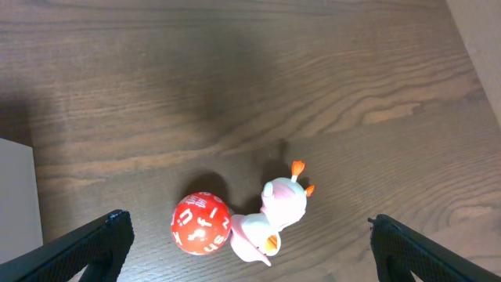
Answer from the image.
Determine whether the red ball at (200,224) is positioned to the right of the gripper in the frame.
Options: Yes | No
No
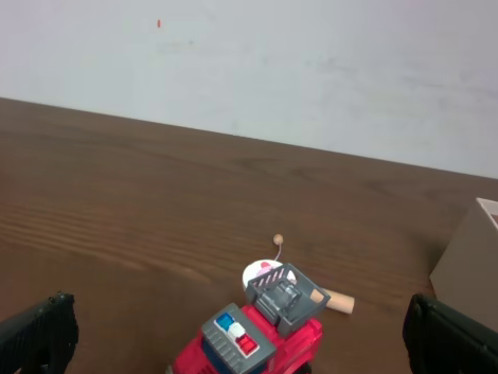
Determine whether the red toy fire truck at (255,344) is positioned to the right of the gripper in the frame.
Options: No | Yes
Yes
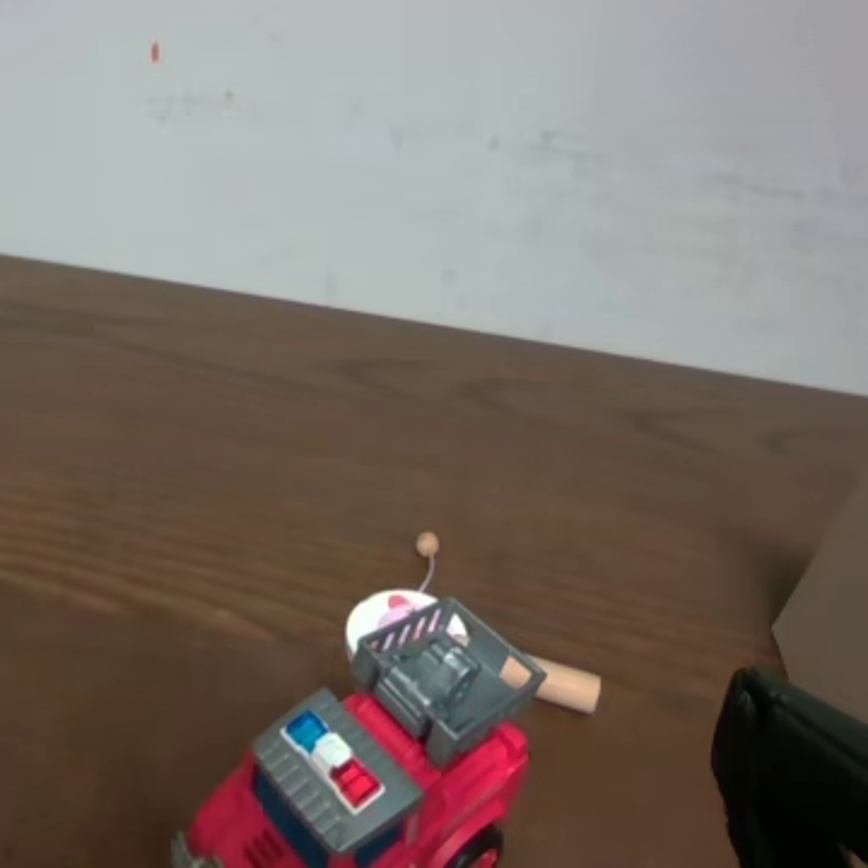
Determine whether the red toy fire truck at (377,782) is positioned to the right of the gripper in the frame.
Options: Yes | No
Yes
